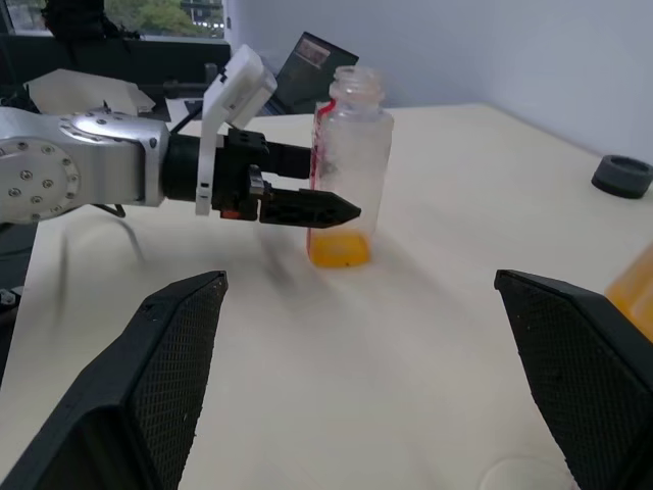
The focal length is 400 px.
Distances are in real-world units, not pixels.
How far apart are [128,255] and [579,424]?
1.093 feet

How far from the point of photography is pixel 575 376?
7.2cm

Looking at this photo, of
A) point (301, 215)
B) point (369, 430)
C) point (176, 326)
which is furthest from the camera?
point (301, 215)

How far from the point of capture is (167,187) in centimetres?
29.5

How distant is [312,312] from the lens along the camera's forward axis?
30.4 centimetres

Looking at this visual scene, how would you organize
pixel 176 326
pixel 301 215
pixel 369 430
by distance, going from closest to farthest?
pixel 176 326, pixel 369 430, pixel 301 215

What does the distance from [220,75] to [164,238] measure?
15.1cm

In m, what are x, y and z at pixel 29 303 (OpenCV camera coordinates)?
(-0.207, 0.042, 0.286)

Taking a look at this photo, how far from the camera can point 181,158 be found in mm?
286

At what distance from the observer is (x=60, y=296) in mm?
293

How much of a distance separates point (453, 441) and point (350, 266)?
0.530 feet

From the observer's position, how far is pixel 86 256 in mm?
328

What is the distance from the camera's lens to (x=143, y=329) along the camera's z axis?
6.8cm

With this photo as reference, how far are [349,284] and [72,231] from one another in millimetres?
247

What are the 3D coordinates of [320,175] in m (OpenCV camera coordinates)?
(0.001, -0.055, 0.319)

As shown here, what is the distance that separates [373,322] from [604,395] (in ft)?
0.79

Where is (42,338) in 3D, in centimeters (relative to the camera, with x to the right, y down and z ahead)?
(-18.4, 6.2, 26.6)

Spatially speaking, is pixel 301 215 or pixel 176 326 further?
pixel 301 215

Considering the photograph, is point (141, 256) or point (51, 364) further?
point (141, 256)

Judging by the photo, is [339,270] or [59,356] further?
[339,270]

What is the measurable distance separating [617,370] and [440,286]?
28.7cm

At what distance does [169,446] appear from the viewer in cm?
6.6

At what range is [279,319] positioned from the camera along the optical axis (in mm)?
295
